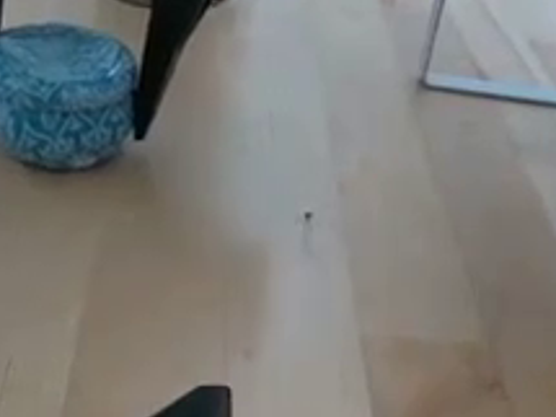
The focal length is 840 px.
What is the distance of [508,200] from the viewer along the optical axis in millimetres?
372

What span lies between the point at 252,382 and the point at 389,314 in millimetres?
62

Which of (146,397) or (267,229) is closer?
(146,397)

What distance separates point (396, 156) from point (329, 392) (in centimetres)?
15.7

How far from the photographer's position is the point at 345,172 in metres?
0.372

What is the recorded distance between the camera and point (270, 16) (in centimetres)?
50.4

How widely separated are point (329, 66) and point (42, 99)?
0.187 metres

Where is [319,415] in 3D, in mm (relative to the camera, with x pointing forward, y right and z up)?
(252, 13, -63)

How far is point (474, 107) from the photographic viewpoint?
1.460 ft

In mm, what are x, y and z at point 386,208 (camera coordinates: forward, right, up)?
(353, 46, -1)

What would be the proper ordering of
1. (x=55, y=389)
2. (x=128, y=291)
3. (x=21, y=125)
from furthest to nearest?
1. (x=21, y=125)
2. (x=128, y=291)
3. (x=55, y=389)

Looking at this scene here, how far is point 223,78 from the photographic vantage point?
0.429 meters

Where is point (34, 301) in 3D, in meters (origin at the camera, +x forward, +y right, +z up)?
(0.279, -0.079, -0.031)

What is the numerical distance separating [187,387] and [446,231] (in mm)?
139

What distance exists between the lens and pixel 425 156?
39.3 centimetres

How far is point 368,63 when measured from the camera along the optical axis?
0.473 meters

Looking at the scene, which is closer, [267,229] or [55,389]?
[55,389]

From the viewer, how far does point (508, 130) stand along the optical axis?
0.428 meters

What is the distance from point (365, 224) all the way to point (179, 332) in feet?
0.331

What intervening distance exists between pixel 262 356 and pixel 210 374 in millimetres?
19

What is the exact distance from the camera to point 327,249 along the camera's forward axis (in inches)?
12.72

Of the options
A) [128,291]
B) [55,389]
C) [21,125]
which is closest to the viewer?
[55,389]
